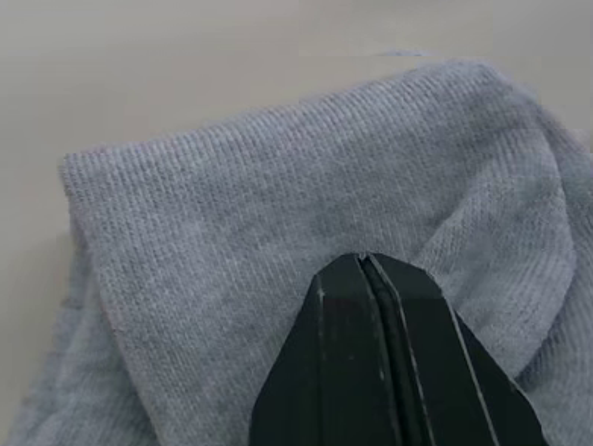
Question: Point to the grey socks, then give the depth in cm.
Answer: [267, 243], 10.1 cm

Question: Checking: how far is the spot at pixel [460, 85] from my camera right now in cm? Digits only.
Answer: 10.7

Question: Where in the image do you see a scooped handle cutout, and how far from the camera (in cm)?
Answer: Scooped handle cutout not visible.

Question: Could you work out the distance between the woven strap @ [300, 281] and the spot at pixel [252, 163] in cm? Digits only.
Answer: Can't see any woven strap.

